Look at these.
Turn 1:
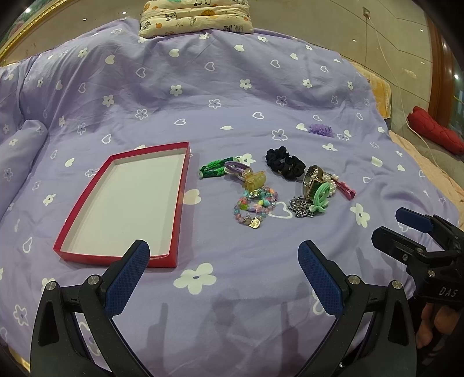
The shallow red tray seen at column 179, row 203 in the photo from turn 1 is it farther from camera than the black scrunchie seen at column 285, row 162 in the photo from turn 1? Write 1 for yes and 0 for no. 0
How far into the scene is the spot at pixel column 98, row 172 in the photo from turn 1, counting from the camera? 13.0 in
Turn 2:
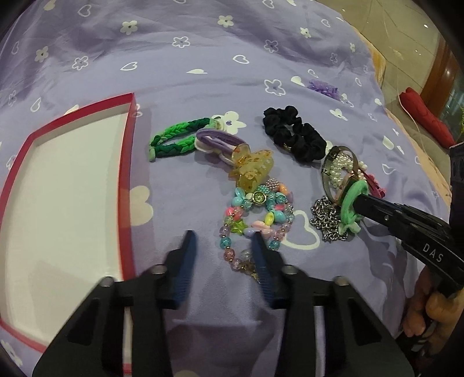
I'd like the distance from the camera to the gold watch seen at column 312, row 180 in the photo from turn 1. 10.3 in
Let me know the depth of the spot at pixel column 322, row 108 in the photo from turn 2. 10.9 in
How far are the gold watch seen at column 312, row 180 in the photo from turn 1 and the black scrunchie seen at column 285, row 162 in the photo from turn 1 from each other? 3.5 in
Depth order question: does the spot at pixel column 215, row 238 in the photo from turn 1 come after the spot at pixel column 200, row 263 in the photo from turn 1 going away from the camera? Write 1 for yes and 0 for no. 1
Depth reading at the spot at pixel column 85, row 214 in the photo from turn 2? 4.9 in
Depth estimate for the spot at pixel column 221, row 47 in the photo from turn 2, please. 13.1 in
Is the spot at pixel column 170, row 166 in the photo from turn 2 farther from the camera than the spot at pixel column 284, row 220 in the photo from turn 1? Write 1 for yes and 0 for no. 0
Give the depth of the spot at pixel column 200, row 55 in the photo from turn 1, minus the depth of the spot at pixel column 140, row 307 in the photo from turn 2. 17.7 in
